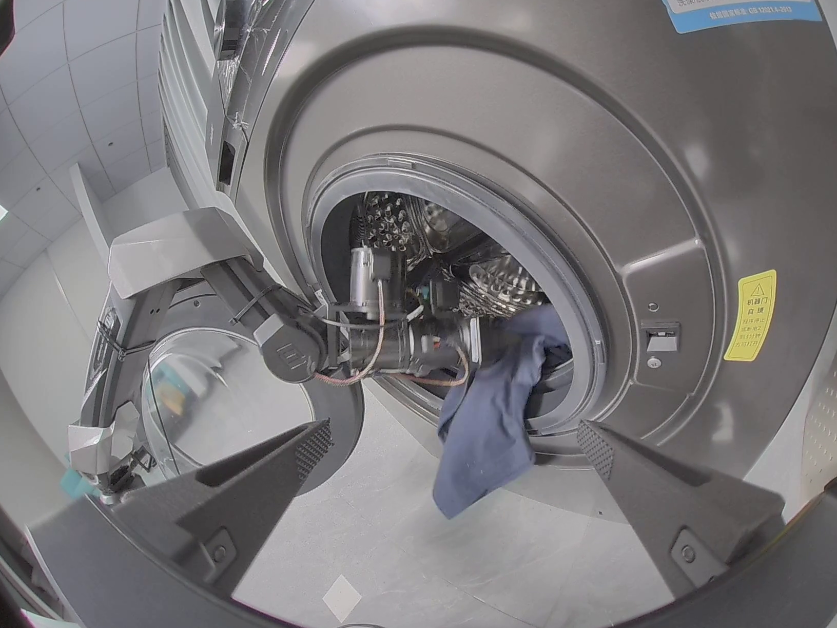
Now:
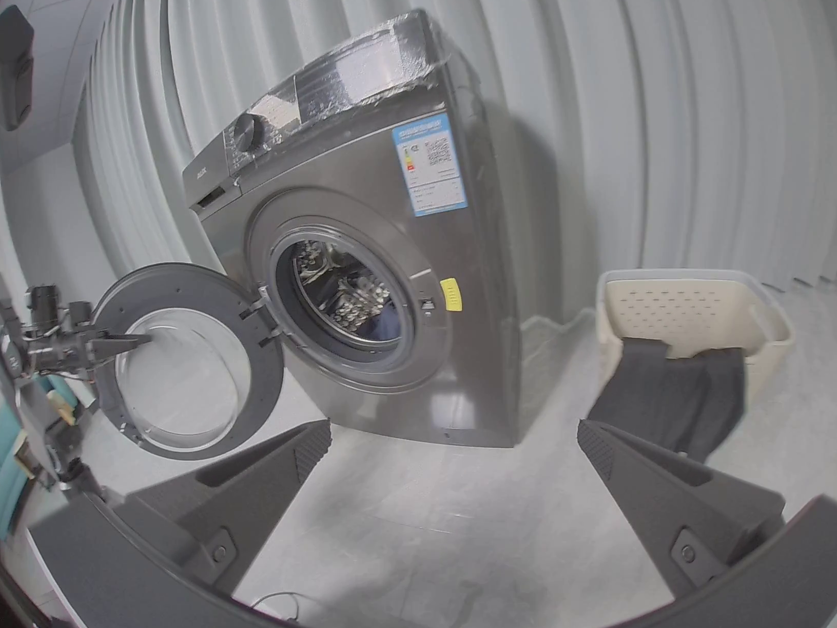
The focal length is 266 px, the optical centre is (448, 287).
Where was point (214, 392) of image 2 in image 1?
[265, 435]
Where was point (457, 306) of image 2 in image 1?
[751, 350]
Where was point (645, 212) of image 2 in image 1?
out of view
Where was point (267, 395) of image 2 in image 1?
[338, 440]
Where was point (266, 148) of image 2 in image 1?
[248, 29]
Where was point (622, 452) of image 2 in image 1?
on the gripper
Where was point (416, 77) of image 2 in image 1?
out of view
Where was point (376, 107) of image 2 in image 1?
out of view
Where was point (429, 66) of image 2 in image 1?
out of view
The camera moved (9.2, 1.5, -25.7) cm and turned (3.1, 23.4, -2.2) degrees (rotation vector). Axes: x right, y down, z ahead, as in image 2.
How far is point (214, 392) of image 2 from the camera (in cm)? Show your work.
Match in image 1: (265, 435)
Lens distortion: too large to triangulate
Depth ≈ 44.4 cm
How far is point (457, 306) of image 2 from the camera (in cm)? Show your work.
Match in image 1: (751, 350)
Lens distortion: too large to triangulate
Depth ≈ 39.5 cm
